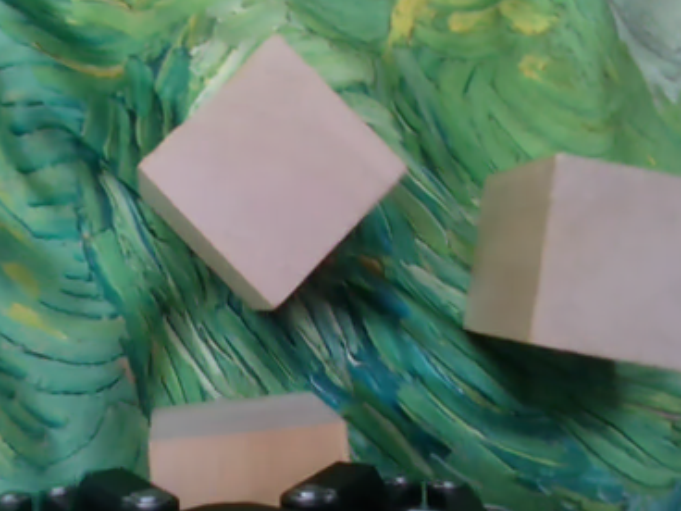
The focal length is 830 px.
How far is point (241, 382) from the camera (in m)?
0.294
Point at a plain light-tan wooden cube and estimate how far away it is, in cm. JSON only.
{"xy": [602, 234], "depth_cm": 24.6}
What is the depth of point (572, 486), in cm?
28.2
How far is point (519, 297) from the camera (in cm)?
25.6
